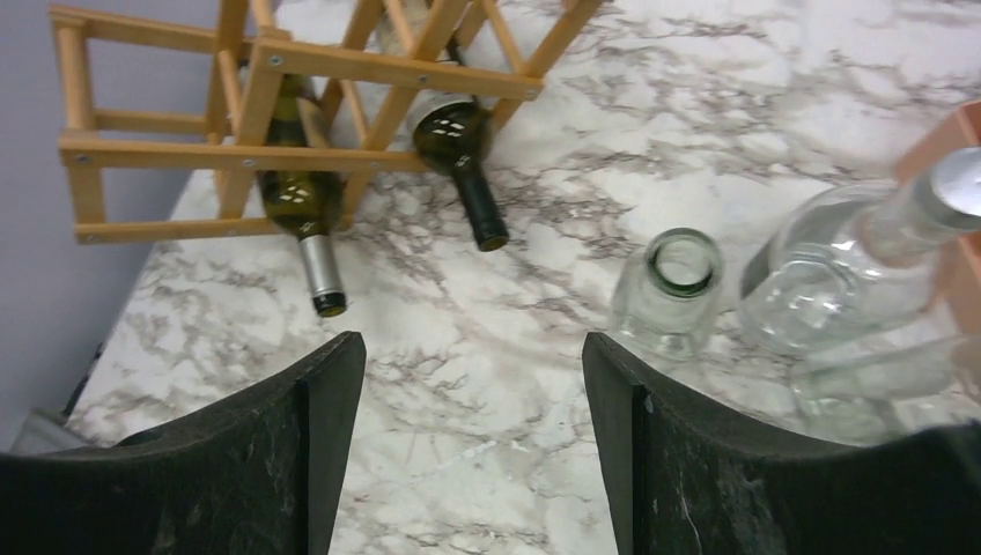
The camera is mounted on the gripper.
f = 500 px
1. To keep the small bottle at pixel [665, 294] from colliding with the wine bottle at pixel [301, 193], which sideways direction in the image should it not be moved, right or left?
left
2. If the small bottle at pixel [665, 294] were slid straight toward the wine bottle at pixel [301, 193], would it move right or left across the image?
left
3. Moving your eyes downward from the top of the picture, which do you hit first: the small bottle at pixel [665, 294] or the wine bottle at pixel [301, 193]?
the wine bottle
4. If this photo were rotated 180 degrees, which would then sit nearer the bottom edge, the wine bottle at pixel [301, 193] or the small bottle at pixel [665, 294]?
the wine bottle
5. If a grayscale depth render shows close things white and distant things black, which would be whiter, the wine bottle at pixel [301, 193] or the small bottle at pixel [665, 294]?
the small bottle
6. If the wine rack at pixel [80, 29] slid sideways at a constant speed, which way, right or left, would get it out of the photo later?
right
